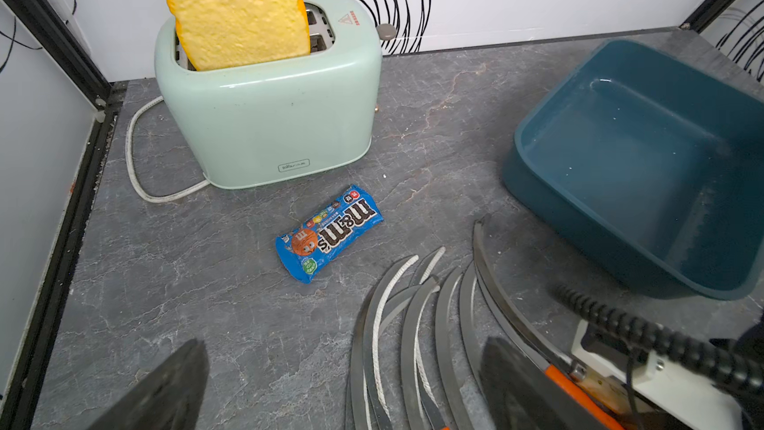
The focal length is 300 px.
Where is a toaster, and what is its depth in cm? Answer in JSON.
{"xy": [276, 120], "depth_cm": 30.0}
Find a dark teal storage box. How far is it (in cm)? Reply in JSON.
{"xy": [640, 159], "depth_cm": 43.1}
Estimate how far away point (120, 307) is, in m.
0.315
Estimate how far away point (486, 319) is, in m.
0.322
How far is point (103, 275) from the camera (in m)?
0.331
